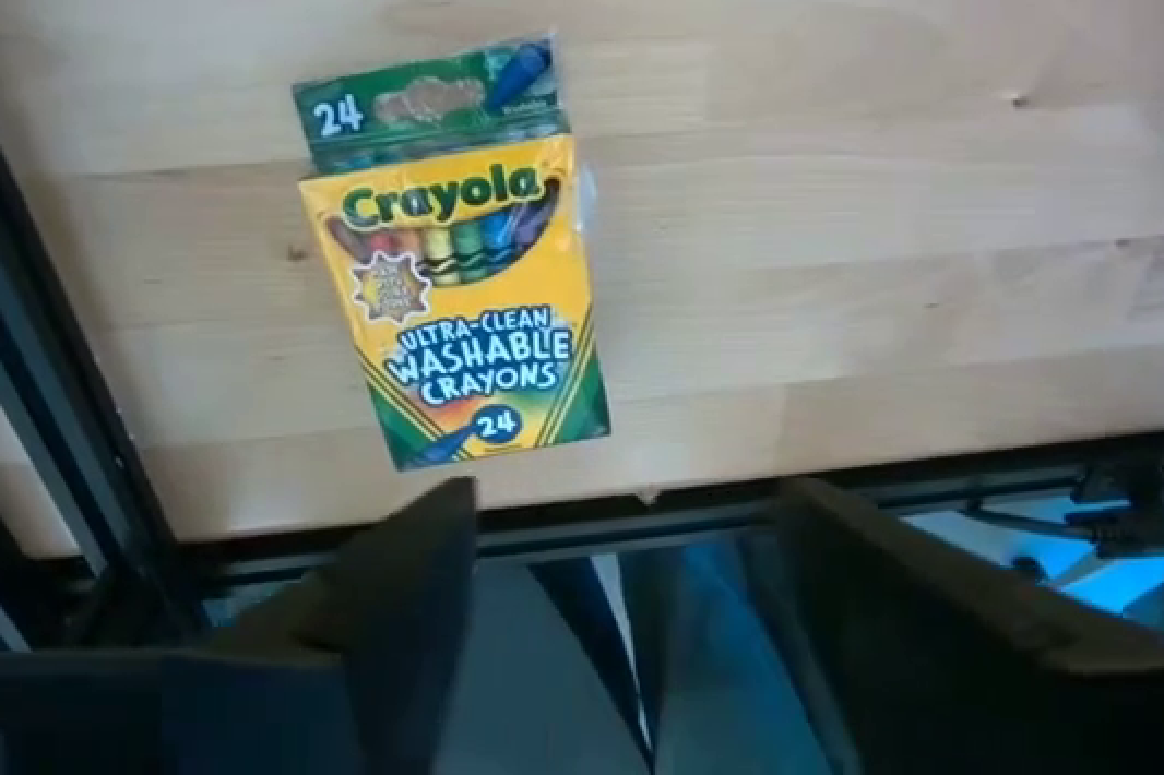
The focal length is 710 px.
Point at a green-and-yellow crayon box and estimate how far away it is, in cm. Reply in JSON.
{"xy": [457, 256], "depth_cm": 18.9}
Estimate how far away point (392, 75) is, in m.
0.19
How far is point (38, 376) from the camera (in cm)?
20.6
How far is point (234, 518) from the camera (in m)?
0.27
